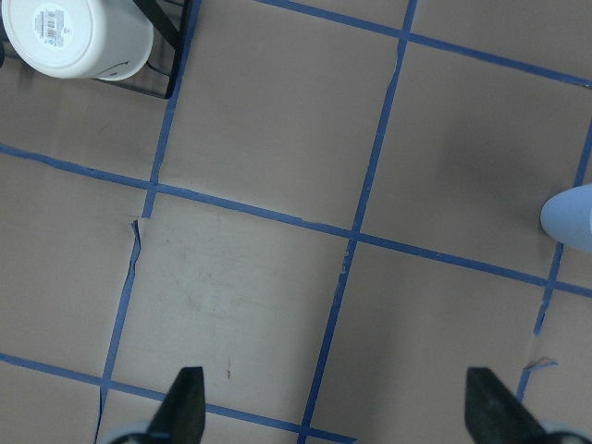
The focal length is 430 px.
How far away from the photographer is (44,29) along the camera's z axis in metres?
0.336

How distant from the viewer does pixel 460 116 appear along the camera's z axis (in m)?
0.501

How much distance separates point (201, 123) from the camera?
0.497m

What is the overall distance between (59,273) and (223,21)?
349 mm

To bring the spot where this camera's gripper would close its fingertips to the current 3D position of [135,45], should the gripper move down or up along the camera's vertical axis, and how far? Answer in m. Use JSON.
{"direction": "up", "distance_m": 0.220}

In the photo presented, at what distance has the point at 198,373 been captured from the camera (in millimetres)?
142

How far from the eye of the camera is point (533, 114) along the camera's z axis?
1.649 ft

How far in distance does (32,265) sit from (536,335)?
60.0 cm

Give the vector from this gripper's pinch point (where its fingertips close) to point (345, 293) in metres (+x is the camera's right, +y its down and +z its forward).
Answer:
(0.043, 0.025, 0.347)

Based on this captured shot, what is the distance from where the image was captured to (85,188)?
0.497 m

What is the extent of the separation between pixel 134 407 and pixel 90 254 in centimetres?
18.8

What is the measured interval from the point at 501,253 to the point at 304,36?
0.344m

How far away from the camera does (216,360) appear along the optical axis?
50.7 centimetres

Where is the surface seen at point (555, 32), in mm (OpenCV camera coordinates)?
(301, -224, 499)

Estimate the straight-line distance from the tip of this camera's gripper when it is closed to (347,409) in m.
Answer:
0.391

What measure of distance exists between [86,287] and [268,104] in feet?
0.990

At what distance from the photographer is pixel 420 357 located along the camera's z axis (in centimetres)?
51.1

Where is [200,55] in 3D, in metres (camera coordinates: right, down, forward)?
(-0.113, -0.193, 0.494)

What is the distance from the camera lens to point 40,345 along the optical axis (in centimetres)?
50.3

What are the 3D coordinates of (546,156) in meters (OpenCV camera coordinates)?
(0.292, -0.079, 0.505)

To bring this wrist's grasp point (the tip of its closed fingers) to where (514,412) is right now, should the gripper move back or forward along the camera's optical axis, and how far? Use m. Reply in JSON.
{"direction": "back", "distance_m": 0.045}

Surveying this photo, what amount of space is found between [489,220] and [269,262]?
10.40 inches
